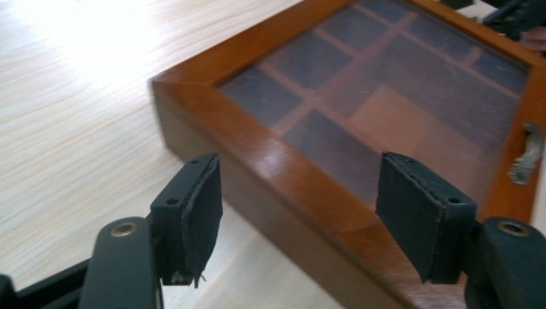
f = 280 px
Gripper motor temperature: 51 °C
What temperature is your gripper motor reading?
51 °C.
When you look at this picture and think about how far things are from the camera, which would you say is nearer, the spot at pixel (246, 173) or the latch seen at (527, 155)?
Closer: the spot at pixel (246, 173)
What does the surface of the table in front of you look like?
It has a pale, streaky wood-grain pattern.
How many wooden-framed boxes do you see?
One.
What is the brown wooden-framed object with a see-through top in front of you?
It is a wooden display box with a clear top and divided compartments.
